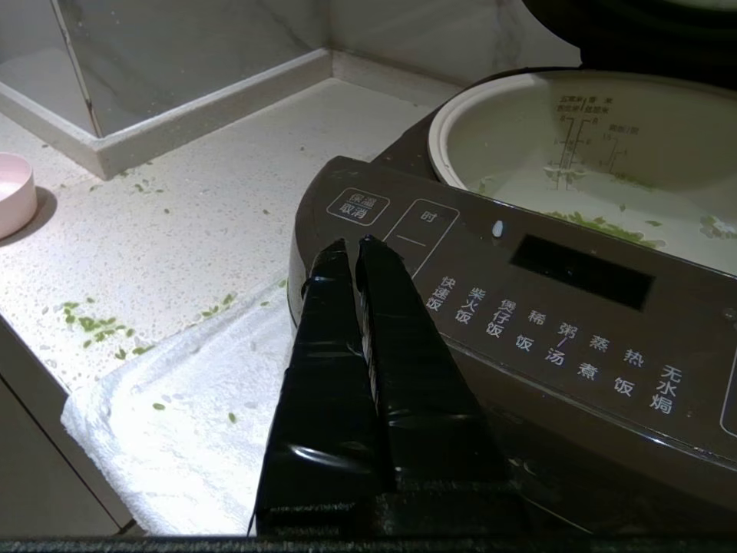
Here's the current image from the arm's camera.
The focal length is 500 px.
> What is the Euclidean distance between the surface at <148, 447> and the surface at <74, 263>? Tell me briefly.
It comes to 9.1 inches.
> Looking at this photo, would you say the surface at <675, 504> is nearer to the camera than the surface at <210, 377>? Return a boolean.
true
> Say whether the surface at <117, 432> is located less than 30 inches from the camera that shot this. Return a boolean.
true
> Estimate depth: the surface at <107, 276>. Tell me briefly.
That's 17.3 inches.
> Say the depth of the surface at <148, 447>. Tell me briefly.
It's 12.3 inches away.
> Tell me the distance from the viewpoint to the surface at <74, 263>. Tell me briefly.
17.7 inches from the camera.
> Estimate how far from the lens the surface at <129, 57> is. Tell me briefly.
I'd say 20.8 inches.
